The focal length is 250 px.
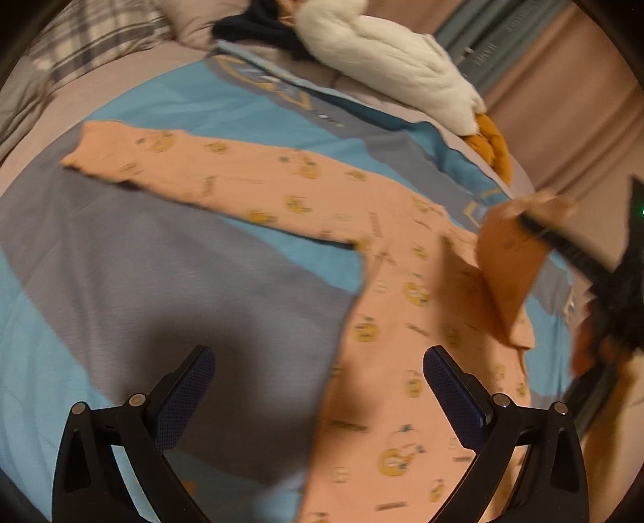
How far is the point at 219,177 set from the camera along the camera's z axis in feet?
0.669

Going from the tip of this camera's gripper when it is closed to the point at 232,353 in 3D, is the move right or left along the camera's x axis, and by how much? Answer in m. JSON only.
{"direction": "left", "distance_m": 0.060}

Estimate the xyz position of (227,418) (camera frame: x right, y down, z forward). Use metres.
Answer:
(-0.060, 0.092, 0.131)

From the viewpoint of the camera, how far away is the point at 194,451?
11.0cm

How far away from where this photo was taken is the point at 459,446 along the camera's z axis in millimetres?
181

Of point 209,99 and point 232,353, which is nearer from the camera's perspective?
point 232,353

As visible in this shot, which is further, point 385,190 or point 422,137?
point 422,137

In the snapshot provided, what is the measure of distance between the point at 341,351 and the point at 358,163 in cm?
25.6

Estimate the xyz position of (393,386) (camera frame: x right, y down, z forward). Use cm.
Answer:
(6.0, 9.3, 18.5)

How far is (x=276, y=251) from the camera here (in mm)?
204

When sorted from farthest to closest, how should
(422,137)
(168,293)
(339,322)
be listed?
1. (422,137)
2. (339,322)
3. (168,293)

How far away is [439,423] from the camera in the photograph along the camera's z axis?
7.32 inches

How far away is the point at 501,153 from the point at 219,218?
30.73 inches

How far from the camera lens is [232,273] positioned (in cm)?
17.8

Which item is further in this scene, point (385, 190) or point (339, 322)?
point (385, 190)

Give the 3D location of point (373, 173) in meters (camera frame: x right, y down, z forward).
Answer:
(0.074, -0.141, 0.321)

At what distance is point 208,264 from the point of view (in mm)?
172

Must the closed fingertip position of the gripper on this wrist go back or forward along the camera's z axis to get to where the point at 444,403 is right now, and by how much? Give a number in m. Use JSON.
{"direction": "back", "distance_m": 0.049}

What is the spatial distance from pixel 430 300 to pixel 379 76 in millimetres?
418

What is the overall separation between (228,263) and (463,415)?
0.577 ft

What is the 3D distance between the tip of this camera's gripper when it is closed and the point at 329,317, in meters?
0.068

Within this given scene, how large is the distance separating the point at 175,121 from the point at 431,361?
0.339 metres

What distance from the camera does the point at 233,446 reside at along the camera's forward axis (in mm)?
123

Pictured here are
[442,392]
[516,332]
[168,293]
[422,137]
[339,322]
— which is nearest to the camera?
[442,392]

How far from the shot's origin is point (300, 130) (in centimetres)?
30.9

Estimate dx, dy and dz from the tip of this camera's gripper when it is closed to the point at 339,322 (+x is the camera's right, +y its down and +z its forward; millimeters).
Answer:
(15, 4, 68)

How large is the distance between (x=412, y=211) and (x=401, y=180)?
0.241 feet
